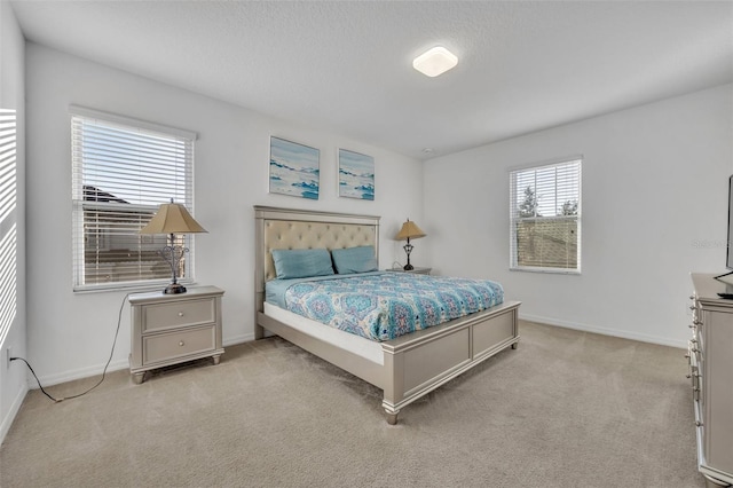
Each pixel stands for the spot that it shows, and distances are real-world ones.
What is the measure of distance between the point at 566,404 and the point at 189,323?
2915mm

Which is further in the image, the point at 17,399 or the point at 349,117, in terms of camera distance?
the point at 349,117

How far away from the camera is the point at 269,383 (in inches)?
93.7

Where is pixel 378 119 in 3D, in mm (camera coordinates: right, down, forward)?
(146, -1506, 3729)

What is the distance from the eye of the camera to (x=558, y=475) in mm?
1435

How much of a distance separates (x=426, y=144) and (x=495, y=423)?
3845mm

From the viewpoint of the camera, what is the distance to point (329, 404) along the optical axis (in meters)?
2.06

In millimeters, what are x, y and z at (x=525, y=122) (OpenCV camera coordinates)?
(1941, -1492, 3764)

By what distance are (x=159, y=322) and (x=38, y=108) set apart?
6.09 ft

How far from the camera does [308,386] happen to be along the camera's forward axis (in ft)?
7.61

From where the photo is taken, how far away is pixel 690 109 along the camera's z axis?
120 inches

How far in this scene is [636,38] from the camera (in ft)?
7.26

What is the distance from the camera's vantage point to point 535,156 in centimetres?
414

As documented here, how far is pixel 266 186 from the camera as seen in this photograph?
3568mm

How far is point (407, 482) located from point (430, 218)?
4436 millimetres

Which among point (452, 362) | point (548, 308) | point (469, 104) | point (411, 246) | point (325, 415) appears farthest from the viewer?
point (411, 246)

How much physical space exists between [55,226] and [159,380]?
145 centimetres

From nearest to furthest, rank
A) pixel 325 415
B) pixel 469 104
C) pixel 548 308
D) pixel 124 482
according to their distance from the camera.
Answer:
pixel 124 482
pixel 325 415
pixel 469 104
pixel 548 308

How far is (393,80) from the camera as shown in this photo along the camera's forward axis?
2822mm

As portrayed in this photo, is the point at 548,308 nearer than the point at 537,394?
No

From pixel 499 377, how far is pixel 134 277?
3258 mm

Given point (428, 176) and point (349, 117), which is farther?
point (428, 176)

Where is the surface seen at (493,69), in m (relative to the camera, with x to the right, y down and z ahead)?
(1.08, -1.49, 2.62)
